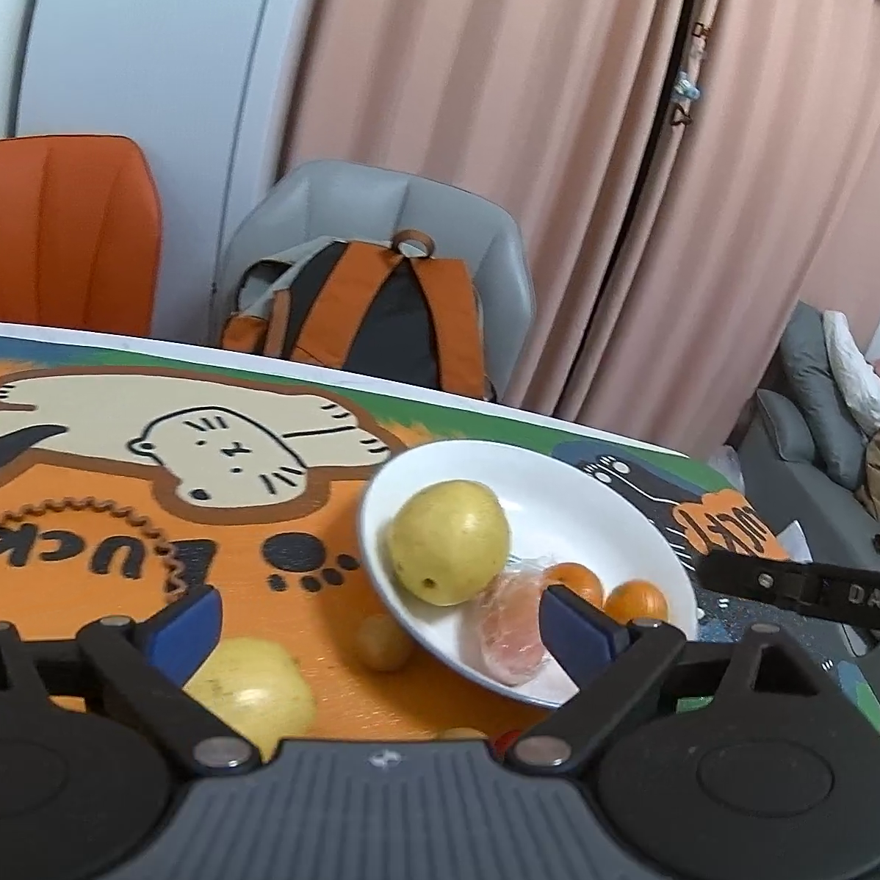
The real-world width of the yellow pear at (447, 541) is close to 6.2 cm.
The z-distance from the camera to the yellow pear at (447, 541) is 25.4 cm.
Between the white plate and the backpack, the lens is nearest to the white plate.
